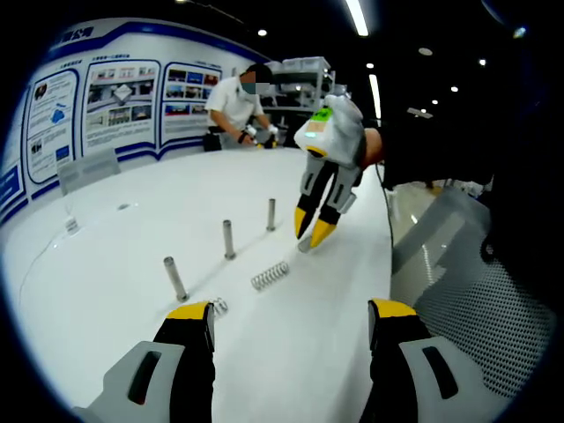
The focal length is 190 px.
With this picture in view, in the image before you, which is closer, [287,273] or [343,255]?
[287,273]

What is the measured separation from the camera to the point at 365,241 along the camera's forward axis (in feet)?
1.11

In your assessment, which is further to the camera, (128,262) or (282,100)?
(282,100)

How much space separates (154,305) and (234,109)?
143.3cm

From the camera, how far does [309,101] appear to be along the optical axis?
230.7 cm

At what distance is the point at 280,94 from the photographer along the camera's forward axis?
97.36 inches

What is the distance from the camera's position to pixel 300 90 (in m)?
2.32

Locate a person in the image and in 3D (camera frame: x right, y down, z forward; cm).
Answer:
[238,100], at (-36.9, -88.9, 120.2)

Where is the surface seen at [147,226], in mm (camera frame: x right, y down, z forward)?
(-283, 19, 304)

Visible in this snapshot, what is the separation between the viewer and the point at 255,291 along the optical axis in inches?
8.41

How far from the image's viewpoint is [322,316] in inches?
7.34

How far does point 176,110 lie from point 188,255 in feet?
7.90

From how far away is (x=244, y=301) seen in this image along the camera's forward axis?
19.6 centimetres

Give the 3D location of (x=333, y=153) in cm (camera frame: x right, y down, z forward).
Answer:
(5.3, -7.1, 19.8)

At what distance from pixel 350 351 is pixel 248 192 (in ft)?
1.50

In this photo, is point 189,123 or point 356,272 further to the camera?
point 189,123

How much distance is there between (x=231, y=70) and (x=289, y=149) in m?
2.02

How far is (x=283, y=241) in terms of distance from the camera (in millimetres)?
315
